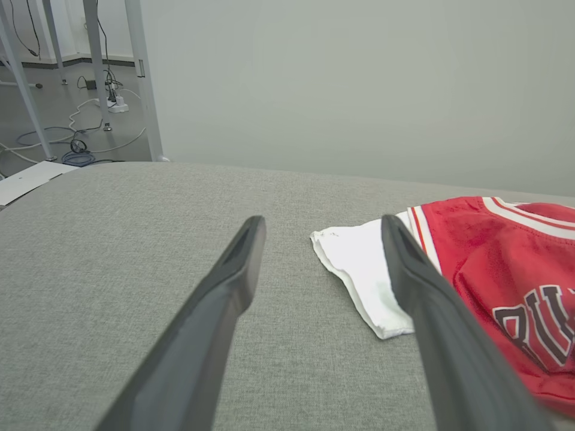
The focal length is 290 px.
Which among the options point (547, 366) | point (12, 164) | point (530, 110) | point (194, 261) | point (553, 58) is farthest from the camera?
point (12, 164)

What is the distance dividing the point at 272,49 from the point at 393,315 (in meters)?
0.537

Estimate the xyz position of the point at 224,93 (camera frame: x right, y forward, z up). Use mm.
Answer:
(-132, 619, 258)

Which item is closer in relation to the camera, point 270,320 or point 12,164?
point 270,320

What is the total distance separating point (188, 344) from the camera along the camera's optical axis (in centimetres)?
6.5

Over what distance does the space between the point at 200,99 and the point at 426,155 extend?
0.525m

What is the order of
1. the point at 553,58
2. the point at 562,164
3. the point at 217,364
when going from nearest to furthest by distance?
the point at 217,364 < the point at 553,58 < the point at 562,164

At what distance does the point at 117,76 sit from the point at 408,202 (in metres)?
2.627

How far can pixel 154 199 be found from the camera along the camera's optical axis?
0.357m

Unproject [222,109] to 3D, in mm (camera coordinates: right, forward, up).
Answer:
(-140, 639, 231)

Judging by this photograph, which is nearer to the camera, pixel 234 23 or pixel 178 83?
pixel 234 23

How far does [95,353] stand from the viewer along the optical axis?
203mm

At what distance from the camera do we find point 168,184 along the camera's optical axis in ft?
1.281

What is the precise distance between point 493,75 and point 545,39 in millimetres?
109

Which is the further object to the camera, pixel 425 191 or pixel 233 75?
pixel 233 75

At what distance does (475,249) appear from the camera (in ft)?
0.842

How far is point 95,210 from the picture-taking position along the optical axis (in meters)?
0.336

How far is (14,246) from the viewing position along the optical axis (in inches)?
11.33

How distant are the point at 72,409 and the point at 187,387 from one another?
6.96 inches

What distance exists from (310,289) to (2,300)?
0.243 meters

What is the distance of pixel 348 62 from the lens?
0.562m

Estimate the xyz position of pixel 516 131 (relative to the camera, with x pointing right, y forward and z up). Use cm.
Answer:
(52.3, 61.5, 19.1)

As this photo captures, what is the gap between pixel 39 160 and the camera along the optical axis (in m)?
1.161
